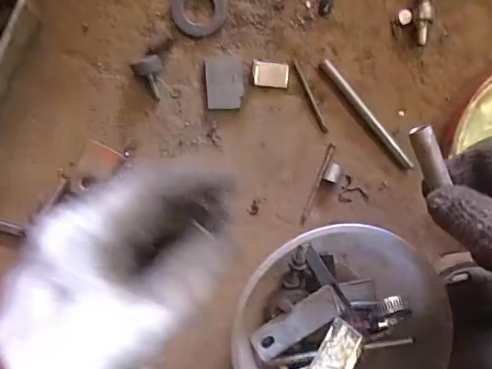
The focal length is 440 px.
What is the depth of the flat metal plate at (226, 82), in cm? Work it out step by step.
Edge pixels: (223, 55), (223, 109)
Real size ~ 4.7 cm
Size in the image = 109 - 55 = 54 px
Depth = focal length * real size / size in the image = 440 * 4.7 / 54 = 38.3 cm
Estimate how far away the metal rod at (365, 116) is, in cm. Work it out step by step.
Edge pixels: (322, 61), (411, 168)
Real size ~ 12.4 cm
Size in the image = sqrt((411 - 322)**2 + (168 - 61)**2) = 139 px
Depth = focal length * real size / size in the image = 440 * 12.4 / 139 = 39.3 cm
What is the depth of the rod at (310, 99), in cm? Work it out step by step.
Edge pixels: (294, 59), (326, 133)
Real size ~ 7.1 cm
Size in the image = sqrt((326 - 294)**2 + (133 - 59)**2) = 81 px
Depth = focal length * real size / size in the image = 440 * 7.1 / 81 = 38.6 cm
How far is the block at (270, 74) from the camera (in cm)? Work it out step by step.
Edge pixels: (252, 73), (289, 73)
Real size ~ 3.2 cm
Size in the image = 289 - 252 = 37 px
Depth = focal length * real size / size in the image = 440 * 3.2 / 37 = 38.1 cm
